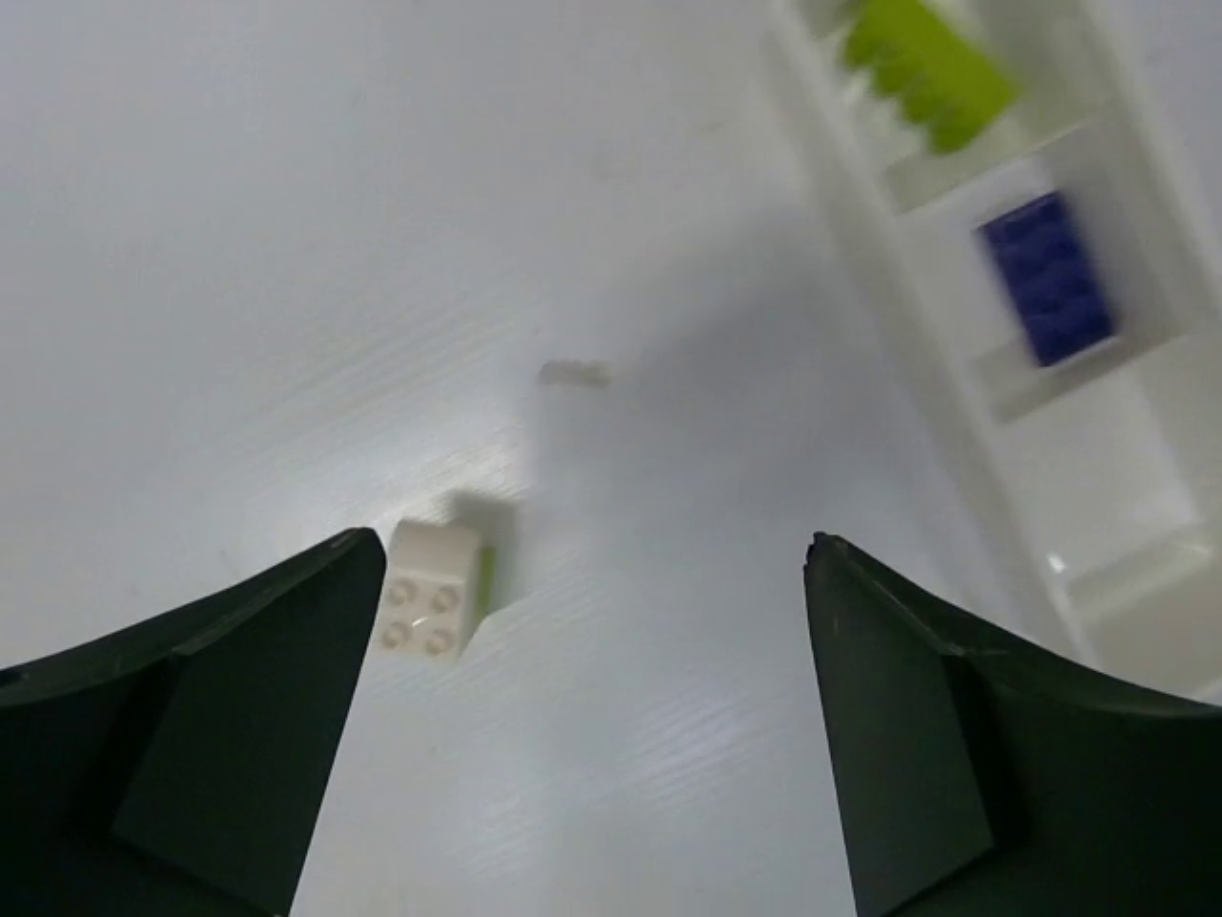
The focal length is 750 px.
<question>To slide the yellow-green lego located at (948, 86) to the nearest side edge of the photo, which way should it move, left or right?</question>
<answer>right</answer>
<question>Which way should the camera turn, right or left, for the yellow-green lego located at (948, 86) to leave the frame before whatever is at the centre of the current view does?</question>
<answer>left</answer>
